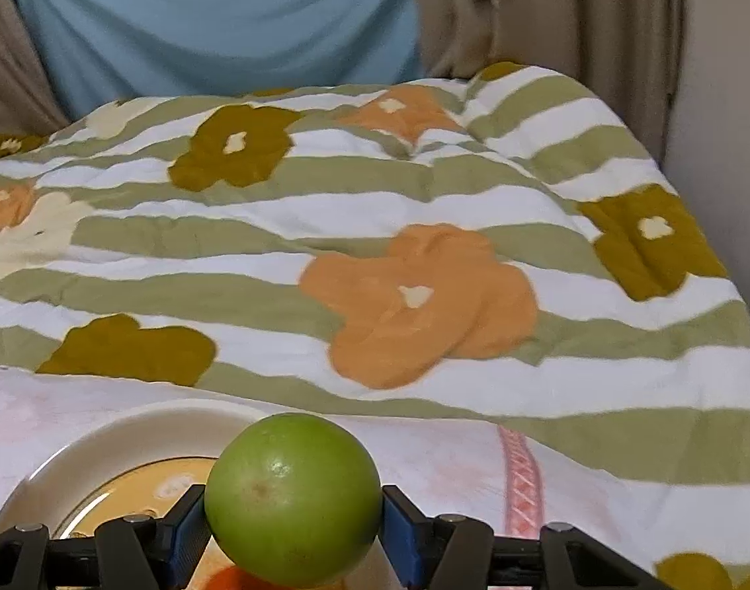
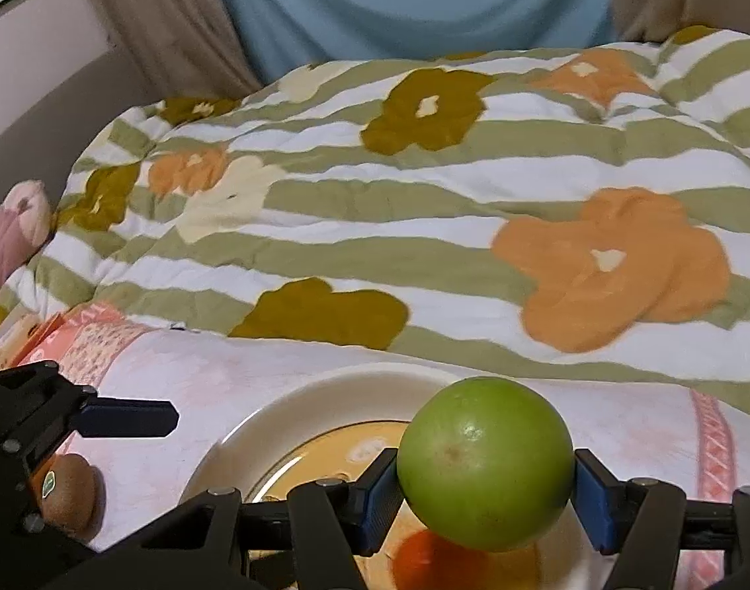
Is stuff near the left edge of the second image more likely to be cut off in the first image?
yes
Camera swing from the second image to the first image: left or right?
right
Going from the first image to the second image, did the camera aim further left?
yes
